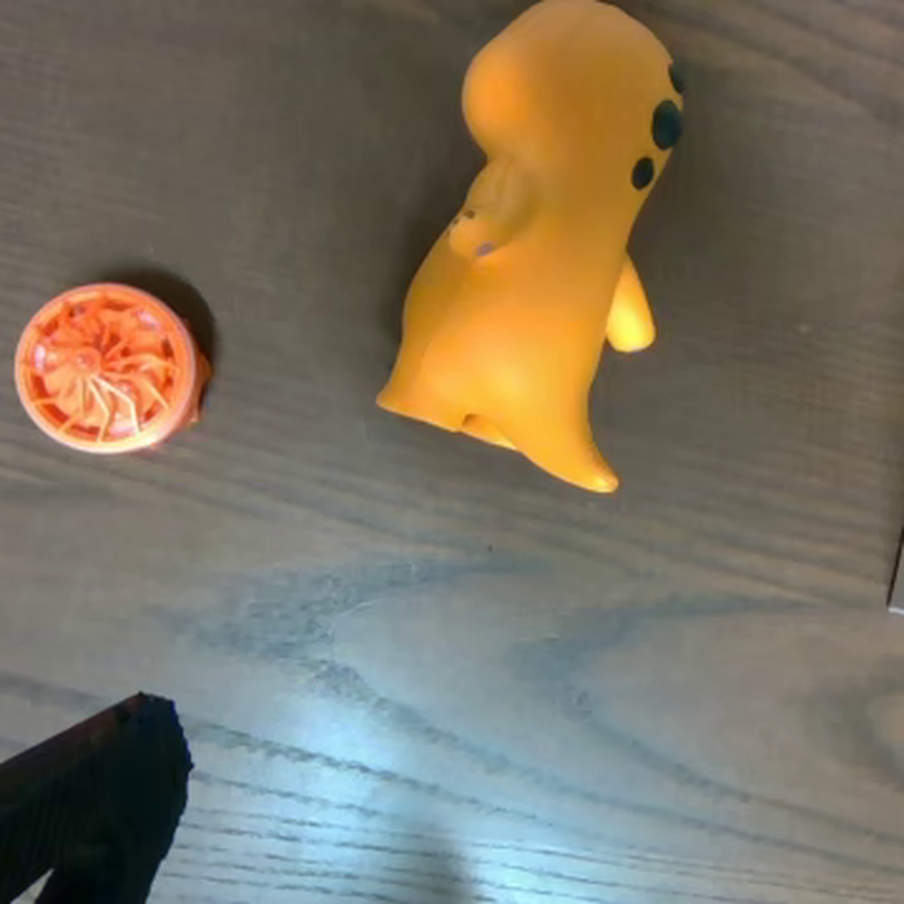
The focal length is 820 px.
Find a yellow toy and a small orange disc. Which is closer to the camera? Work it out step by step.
Yellow toy: at (528, 287), depth ~ 22.0 cm
Small orange disc: at (114, 372), depth ~ 24.5 cm
Comparison: 22.0 < 24.5
Closer: yellow toy
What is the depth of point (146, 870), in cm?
9.4
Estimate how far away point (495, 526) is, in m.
0.285
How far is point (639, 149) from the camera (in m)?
0.230
